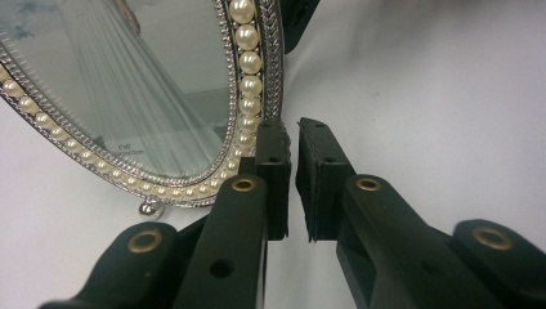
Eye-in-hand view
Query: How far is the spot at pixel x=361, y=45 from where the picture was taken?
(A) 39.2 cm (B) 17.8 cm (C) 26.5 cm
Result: B
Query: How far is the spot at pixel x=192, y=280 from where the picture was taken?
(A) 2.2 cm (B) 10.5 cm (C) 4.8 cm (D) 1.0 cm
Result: C
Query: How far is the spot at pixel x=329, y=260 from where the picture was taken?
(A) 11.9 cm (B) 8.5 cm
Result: A
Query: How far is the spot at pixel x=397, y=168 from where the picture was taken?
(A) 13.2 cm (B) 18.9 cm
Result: A
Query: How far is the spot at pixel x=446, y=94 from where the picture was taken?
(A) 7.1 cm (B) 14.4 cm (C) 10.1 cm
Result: B
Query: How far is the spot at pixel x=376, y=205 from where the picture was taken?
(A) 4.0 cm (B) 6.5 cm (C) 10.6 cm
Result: B
